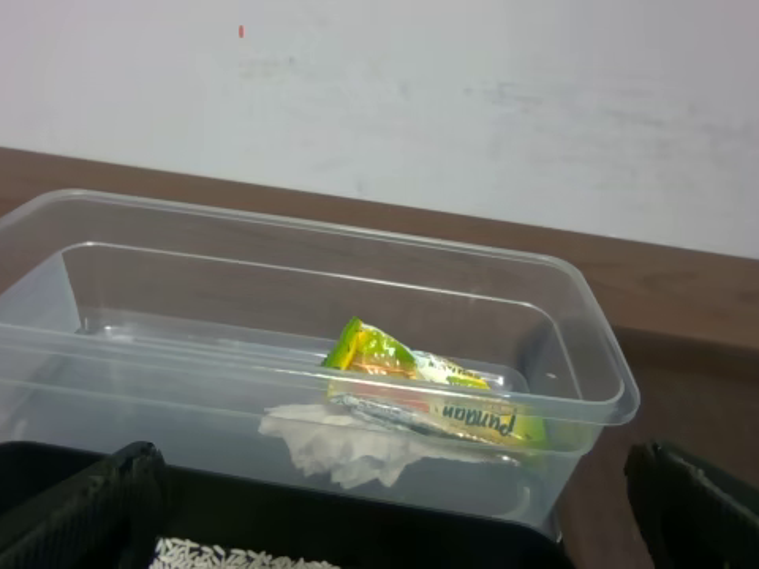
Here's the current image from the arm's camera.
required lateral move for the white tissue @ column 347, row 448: Left
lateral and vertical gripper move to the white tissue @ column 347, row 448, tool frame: 0.023 metres left / 0.110 metres down
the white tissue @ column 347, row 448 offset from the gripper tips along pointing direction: 0.120 metres
